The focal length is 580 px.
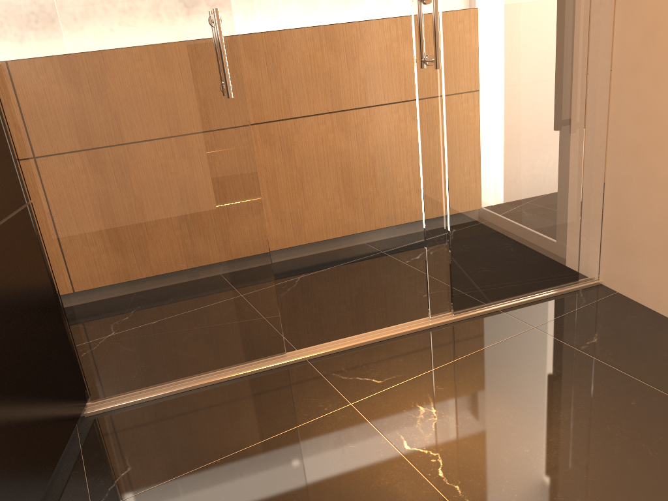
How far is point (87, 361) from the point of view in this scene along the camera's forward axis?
243 centimetres

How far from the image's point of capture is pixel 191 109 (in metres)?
2.24

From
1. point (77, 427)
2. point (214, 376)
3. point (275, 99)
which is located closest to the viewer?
point (77, 427)

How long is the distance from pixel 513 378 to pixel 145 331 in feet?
5.10

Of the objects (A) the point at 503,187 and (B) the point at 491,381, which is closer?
(B) the point at 491,381

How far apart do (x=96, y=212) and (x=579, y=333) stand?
2.16 meters

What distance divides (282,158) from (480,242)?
1.44 meters

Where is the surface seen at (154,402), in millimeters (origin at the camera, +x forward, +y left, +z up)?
(2506, 778, -657)

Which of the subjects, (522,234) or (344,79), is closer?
(522,234)

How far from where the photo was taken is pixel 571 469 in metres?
1.89

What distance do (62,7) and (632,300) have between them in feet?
9.22

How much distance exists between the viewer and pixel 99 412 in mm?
2467

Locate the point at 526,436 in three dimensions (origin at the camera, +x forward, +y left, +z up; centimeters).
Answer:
(205, -68, -66)

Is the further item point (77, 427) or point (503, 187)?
point (503, 187)

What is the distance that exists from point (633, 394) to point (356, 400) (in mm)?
1062

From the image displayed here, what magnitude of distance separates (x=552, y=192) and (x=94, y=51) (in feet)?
6.92

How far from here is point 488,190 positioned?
8.90 ft

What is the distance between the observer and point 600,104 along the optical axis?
9.03ft

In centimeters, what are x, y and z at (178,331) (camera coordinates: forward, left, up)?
(251, 67, -35)

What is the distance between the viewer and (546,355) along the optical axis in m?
2.52

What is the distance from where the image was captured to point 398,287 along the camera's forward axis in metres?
3.33

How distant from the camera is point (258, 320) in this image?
2.60m

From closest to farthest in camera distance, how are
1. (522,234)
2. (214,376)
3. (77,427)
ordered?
(77,427), (214,376), (522,234)
